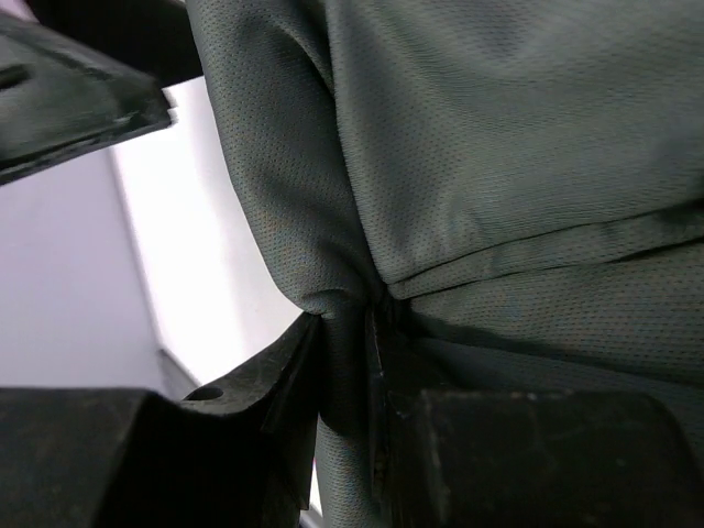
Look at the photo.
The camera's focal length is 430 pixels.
Distance of the cloth at pixel (495, 165) relative to the surface at (97, 86)? In centimeters, please.
Answer: 10.6 centimetres
Compute the depth of the surface at (320, 31) in camera coordinates. In centimeters, please.
Answer: 12.1 centimetres
i need the depth for the surface at (97, 86)
In centimeters, please.
Answer: 11.5 centimetres
